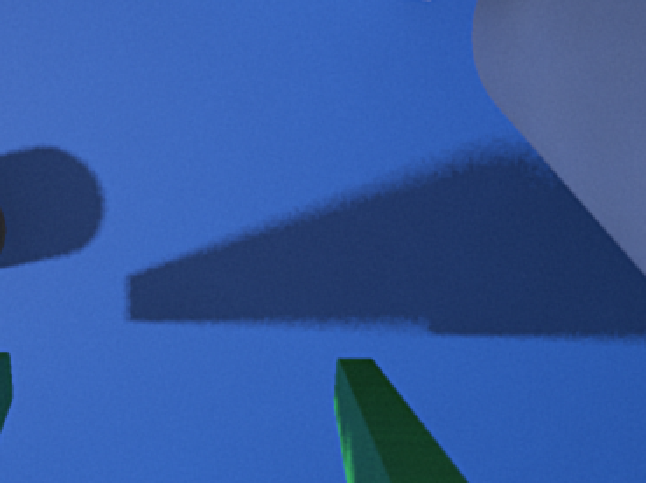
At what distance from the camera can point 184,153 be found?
0.17m

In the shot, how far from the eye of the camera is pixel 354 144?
0.576ft

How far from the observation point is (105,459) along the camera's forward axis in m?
0.20

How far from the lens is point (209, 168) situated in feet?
0.57

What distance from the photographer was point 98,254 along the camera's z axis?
0.18m

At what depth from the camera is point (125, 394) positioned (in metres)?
0.19

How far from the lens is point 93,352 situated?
0.613 feet
